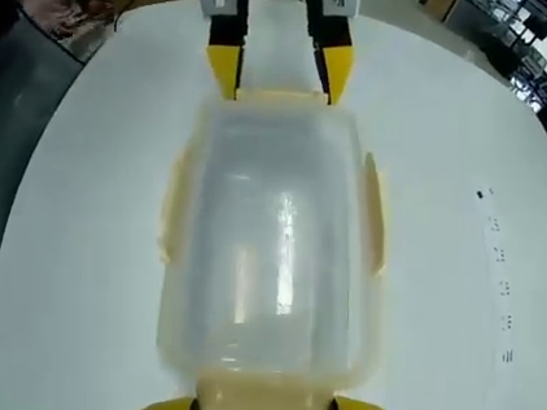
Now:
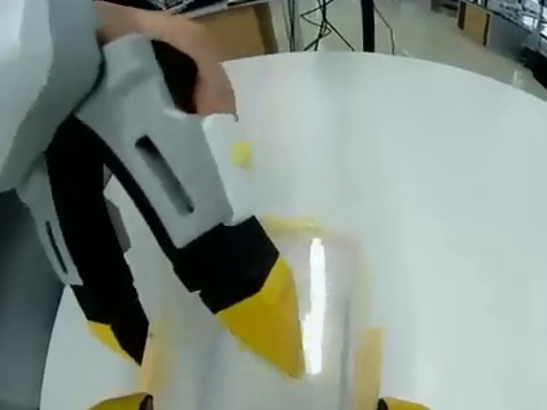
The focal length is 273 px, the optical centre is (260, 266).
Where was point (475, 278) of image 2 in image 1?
[380, 157]
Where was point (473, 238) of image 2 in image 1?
[380, 132]
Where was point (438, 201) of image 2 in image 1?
[352, 105]
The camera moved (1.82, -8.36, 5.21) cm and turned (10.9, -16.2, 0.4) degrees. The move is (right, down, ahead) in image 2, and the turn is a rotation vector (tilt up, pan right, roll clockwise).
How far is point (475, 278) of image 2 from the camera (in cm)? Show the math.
Match in image 1: (380, 157)
Lens distortion: too large to triangulate
Depth by eye ≈ 18.0 cm
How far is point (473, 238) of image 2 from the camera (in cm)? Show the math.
Match in image 1: (380, 132)
Lens distortion: too large to triangulate
Depth by eye ≈ 19.4 cm
